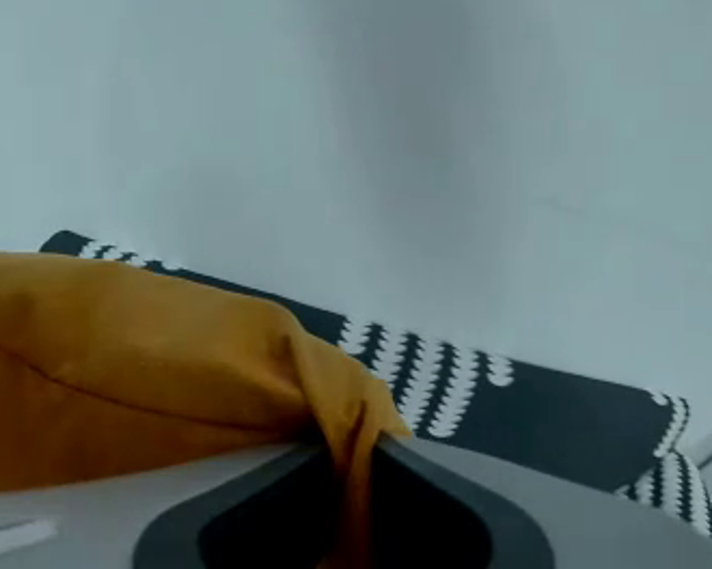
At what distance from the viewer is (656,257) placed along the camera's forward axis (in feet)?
1.311

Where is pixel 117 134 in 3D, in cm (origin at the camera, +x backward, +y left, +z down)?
(-47.0, 41.8, -26.3)

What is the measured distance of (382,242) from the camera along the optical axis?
483 millimetres

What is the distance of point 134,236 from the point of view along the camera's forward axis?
1.867ft

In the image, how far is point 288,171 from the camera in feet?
1.491

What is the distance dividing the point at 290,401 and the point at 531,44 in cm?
44.9

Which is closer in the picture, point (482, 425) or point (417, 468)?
point (417, 468)

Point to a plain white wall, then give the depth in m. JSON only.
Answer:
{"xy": [426, 22], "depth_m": 0.323}

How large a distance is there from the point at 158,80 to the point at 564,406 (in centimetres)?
86.7

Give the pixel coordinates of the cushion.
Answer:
(78, 356)

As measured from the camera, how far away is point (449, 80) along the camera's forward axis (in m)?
0.353

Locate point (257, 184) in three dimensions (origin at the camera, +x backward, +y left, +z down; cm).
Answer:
(-47.3, 14.9, -15.2)

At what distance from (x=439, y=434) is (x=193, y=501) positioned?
1.788 ft

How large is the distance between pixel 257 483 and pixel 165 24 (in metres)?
0.585

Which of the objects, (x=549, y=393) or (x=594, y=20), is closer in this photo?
(x=594, y=20)

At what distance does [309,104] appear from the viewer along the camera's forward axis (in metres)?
0.401

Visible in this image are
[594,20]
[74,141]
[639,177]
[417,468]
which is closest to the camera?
[417,468]

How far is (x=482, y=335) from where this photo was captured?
534mm

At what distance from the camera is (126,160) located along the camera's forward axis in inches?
19.39
